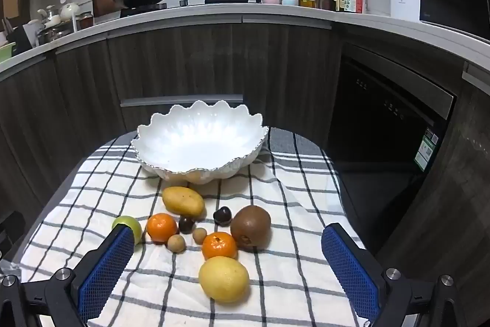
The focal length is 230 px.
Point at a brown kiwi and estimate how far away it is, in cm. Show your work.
Location: (251, 223)
Opposite edges: (230, 226), (270, 226)
Size in the image = 270 - 230 = 40 px
True size ≈ 5.5 cm
Depth = focal length * true size / size in the image = 230 * 5.5 / 40 = 31.6 cm
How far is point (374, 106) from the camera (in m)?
0.554
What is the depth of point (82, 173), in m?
0.462
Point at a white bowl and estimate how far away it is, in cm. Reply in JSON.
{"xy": [200, 143], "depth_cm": 53.6}
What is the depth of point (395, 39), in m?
0.388
